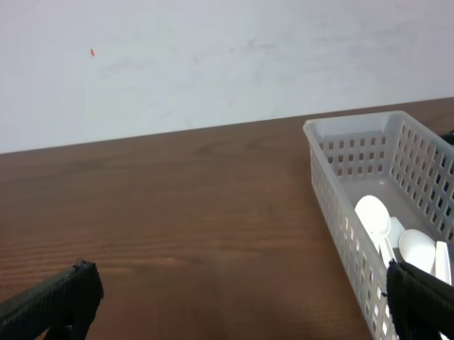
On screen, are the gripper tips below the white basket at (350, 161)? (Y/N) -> Y
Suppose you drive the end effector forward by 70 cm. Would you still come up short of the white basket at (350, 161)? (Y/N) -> N
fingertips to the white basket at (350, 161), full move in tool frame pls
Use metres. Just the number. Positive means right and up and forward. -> (0.144, -0.095, 0.295)
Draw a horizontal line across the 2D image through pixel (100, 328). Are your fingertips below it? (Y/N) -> N
